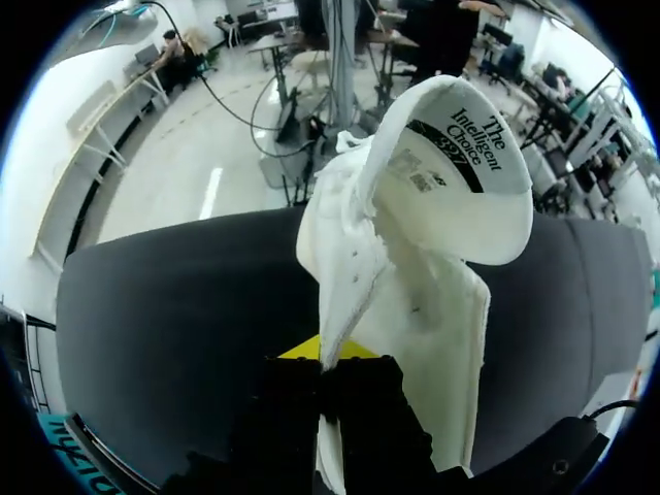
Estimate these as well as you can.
The camera sees the point at [188, 293] at a depth of 8.0 inches.
From the viewpoint of this photo, the shoe @ [413, 299] is 6.3 inches away.
The point at [342, 71] lies at roughly 22.6 inches from the camera.
Between the point at [246, 192] and the shoe @ [413, 299], the distance is 49.1 inches.
Of the two, the point at [246, 192] and the point at [186, 150], the one nearest the camera is the point at [246, 192].
From the viewpoint of this photo, the point at [165, 211] is 47.6 inches away.
The point at [186, 150] lies at a distance from the point at [251, 122] of about 25.2 inches.
The point at [197, 306] has a depth from the camera of 7.8 inches.
